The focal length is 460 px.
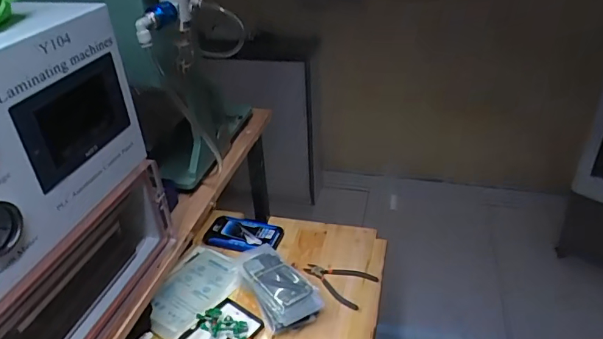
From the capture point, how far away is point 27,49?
37.3 cm

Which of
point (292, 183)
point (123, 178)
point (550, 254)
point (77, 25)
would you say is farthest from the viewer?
point (292, 183)

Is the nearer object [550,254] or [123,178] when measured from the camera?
[123,178]

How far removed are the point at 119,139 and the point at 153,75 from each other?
8.8 centimetres

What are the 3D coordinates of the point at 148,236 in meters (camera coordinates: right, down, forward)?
(-0.195, 0.085, 0.593)

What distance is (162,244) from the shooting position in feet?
2.008

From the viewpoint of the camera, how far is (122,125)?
1.642ft

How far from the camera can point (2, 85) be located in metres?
0.357

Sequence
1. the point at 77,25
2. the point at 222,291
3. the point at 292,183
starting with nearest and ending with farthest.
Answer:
the point at 77,25, the point at 222,291, the point at 292,183

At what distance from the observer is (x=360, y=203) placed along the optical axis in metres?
2.081

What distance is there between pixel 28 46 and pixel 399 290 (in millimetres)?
2055

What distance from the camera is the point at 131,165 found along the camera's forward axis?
1.717 feet

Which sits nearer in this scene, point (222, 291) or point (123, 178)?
point (123, 178)

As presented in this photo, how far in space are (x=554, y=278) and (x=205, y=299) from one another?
4.407 feet

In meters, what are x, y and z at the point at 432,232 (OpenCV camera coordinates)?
(0.583, 0.280, 2.060)

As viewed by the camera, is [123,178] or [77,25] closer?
[77,25]

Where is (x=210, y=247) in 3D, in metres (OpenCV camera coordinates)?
(-0.203, 0.173, 1.036)

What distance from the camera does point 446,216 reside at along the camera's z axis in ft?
6.575

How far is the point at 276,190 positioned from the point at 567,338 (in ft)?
4.085

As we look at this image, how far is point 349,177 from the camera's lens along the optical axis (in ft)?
6.756

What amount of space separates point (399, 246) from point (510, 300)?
523mm

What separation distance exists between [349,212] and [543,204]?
2.578 ft

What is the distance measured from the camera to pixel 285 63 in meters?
1.636
